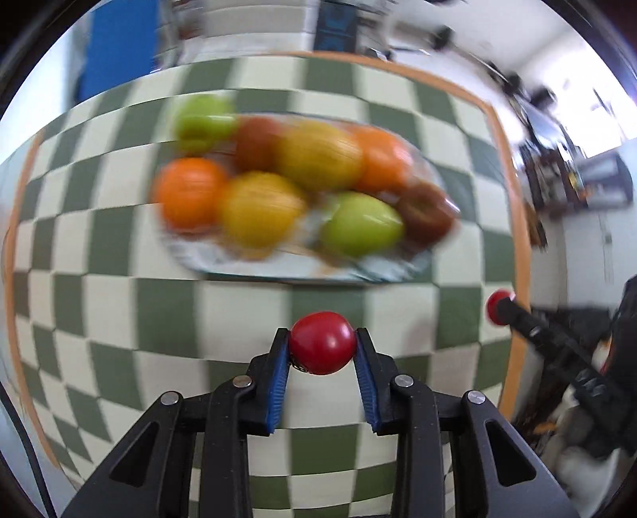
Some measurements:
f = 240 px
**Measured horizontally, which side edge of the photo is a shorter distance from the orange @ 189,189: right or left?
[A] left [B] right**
[A] left

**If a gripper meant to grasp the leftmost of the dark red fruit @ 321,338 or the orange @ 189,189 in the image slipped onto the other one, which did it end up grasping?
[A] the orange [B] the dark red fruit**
[B] the dark red fruit

